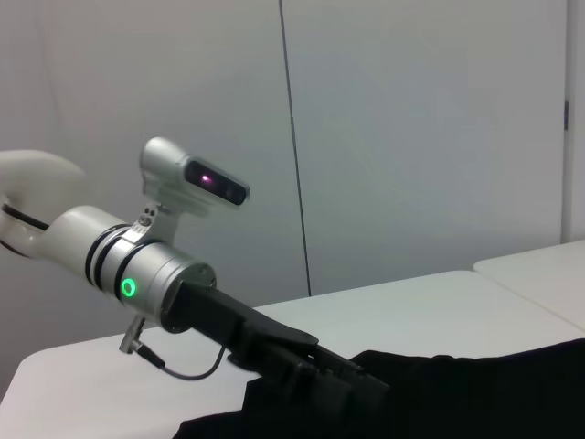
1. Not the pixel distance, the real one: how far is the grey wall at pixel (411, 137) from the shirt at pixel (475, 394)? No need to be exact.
0.44 meters
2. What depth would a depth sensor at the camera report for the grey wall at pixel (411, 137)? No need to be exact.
0.82 meters
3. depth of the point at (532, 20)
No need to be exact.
0.76 meters
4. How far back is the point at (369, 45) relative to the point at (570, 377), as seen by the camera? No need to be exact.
0.30 meters
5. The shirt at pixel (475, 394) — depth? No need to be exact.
0.48 meters
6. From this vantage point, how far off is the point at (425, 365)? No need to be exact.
0.52 meters
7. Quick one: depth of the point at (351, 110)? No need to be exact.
0.82 meters
